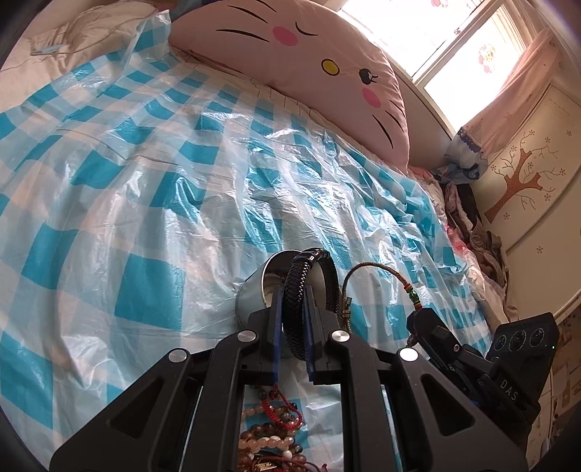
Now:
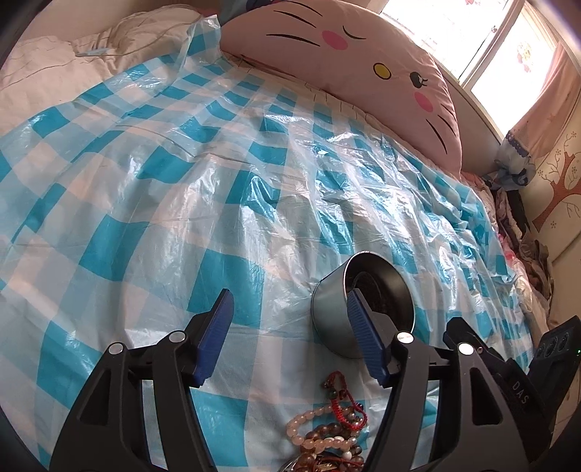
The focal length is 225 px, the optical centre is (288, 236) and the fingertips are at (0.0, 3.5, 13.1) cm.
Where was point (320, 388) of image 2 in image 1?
[249, 388]
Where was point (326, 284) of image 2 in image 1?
[250, 283]
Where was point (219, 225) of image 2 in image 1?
[143, 229]
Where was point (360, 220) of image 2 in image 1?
[290, 217]
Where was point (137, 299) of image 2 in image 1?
[69, 306]
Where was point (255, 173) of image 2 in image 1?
[181, 174]
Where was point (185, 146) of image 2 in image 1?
[118, 148]
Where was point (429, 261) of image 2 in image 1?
[365, 256]
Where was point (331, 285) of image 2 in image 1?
[254, 284]
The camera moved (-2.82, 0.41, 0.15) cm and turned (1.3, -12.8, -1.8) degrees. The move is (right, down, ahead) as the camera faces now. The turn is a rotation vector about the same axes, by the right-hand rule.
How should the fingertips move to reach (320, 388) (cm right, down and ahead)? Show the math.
Same point in image 1: (249, 388)
Lens distortion: too large to triangulate
Estimated depth ≈ 15.4 cm
Right of the camera ≈ 2.6 cm
Down from the camera ≈ 12.6 cm
Offset = (right, down, depth) - fingertips = (2.6, 12.6, 15.4) - (0.0, 3.5, 13.1) = (2.6, 9.1, 2.3) cm
Between the fingers? no
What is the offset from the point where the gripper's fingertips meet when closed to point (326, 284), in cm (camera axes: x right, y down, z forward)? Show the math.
Same point in image 1: (250, 283)
Lens distortion: too large to triangulate
Estimated depth ≈ 20.2 cm
Right of the camera = (x - centre x) × depth / focal length = (326 - 288) × 20.2 / 225 = 3.4 cm
Down from the camera = (y - centre y) × depth / focal length = (284 - 236) × 20.2 / 225 = 4.3 cm
Offset = (right, down, depth) - fingertips = (3.4, 4.3, 20.2) - (0.0, 3.5, 13.1) = (3.4, 0.8, 7.1) cm
Between the fingers? no
